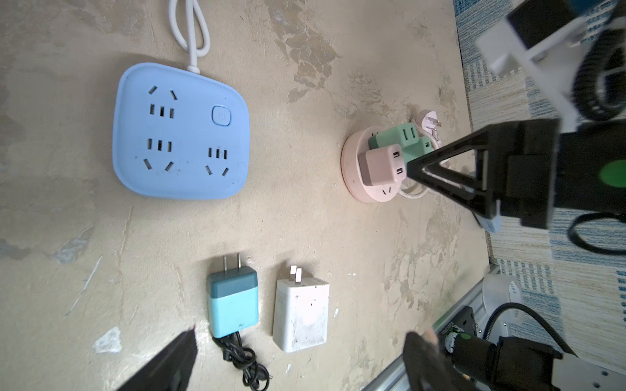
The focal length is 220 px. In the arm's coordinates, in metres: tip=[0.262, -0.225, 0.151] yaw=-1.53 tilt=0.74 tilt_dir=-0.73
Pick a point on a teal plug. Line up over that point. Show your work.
Teal plug: at (233, 302)
Going straight down, the gripper lands at: (226, 251)
Error right in the picture ≈ 0.000 m
Error up in the picture ≈ -0.037 m
Picture right, in the arm's axes = (cos(yaw), sin(yaw)) = (cos(-1.53), sin(-1.53)) = (0.041, -0.999)
Picture up, in the arm's axes = (-sin(yaw), cos(yaw)) = (0.999, 0.041)
Move = error right × picture right + error up × picture up = 0.000 × (0.041, -0.999) + (-0.037) × (0.999, 0.041) = (-0.037, -0.002) m
New position = tip + move = (0.262, -0.225) + (-0.037, -0.002) = (0.225, -0.227) m
Distance to move = √((-0.037)² + (-0.002)²) = 0.037 m
Already lined up (within 0.02 m)? 0.037 ≥ 0.02, so no
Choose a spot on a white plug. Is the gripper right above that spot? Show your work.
White plug: at (300, 312)
Going straight down, the gripper lands at: (226, 251)
Error right in the picture ≈ 0.066 m
Error up in the picture ≈ -0.060 m
Picture right, in the arm's axes = (cos(yaw), sin(yaw)) = (cos(-1.53), sin(-1.53)) = (0.041, -0.999)
Picture up, in the arm's axes = (-sin(yaw), cos(yaw)) = (0.999, 0.041)
Move = error right × picture right + error up × picture up = 0.066 × (0.041, -0.999) + (-0.060) × (0.999, 0.041) = (-0.057, -0.068) m
New position = tip + move = (0.262, -0.225) + (-0.057, -0.068) = (0.205, -0.293) m
Distance to move = √((-0.057)² + (-0.068)²) = 0.089 m
Lined up (within 0.02 m)? 0.089 ≥ 0.02, so no
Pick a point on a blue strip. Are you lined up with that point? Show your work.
Blue strip: at (180, 131)
Going straight down, the gripper lands at: (226, 251)
Error right in the picture ≈ -0.042 m
Error up in the picture ≈ 0.093 m
Picture right, in the arm's axes = (cos(yaw), sin(yaw)) = (cos(-1.53), sin(-1.53)) = (0.041, -0.999)
Picture up, in the arm's axes = (-sin(yaw), cos(yaw)) = (0.999, 0.041)
Move = error right × picture right + error up × picture up = -0.042 × (0.041, -0.999) + 0.093 × (0.999, 0.041) = (0.091, 0.046) m
New position = tip + move = (0.262, -0.225) + (0.091, 0.046) = (0.353, -0.179) m
Distance to move = √(0.091² + 0.046²) = 0.102 m
Lined up (within 0.02 m)? 0.102 ≥ 0.02, so no
